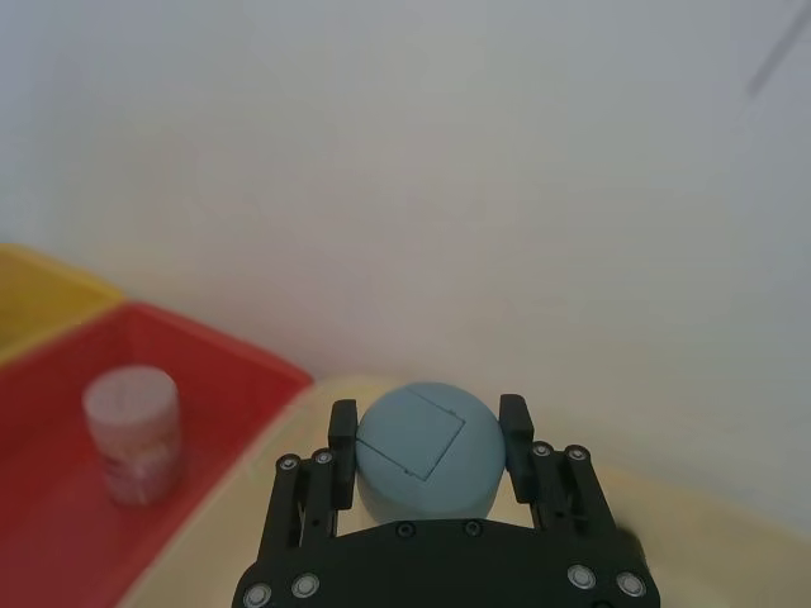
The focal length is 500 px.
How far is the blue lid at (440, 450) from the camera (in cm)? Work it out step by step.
True size ≈ 4.6 cm
Opposite edges: (356, 453), (503, 448)
Size in pixels = √((503 - 356)² + (453 - 448)²) = 147 px
Distance from the camera = focal length · true size / size in pixels = 500 · 4.6 / 147 = 15.6 cm
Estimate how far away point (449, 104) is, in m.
0.31
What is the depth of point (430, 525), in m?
0.11
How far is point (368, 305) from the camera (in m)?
0.41
